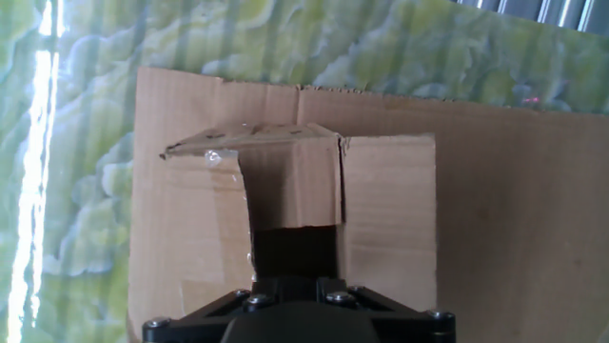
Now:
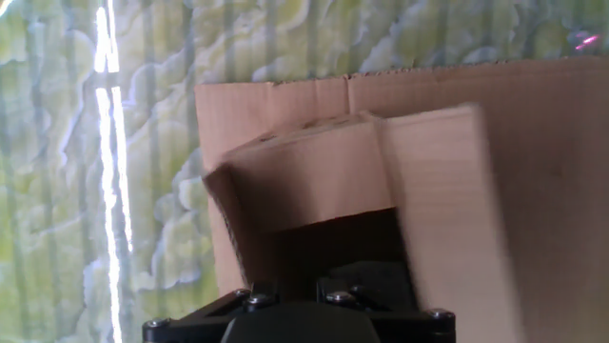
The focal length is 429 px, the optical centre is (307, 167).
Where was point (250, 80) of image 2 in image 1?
[200, 72]
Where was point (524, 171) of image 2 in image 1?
[454, 209]
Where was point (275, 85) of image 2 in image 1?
[224, 81]
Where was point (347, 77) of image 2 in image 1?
[300, 88]
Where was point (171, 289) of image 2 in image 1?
[77, 277]
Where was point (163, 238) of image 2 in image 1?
[77, 222]
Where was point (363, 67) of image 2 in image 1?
[317, 80]
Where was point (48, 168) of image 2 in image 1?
out of view
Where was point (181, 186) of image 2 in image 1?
[105, 169]
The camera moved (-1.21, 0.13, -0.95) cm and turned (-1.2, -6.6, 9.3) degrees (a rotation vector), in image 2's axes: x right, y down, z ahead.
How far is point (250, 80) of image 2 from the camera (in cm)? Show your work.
Same point in image 1: (200, 72)
Lens distortion: small
Without the rotation = (200, 72) rotated by (1.2, 6.6, -9.3) degrees = (236, 79)
Disparity in x = 236 - 250 = -14 px
Pixels from centre = 236 - 307 = -71 px
Depth = (focal length · move right - pixels from centre · move ahead) / disparity = (429 · (-1.21) - (-71) · (-0.95)) / (-14) = (-519.09 - 67.45) / (-14) = -586.54 / (-14) = 41.9 cm
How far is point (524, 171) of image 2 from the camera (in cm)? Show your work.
Same point in image 1: (454, 209)
Lens distortion: small
Without the rotation = (454, 209) rotated by (1.2, 6.6, -9.3) degrees = (516, 172)
Disparity in x = 516 - 524 = -8 px, too small to triangulate
Depth ≈ 41.7 cm
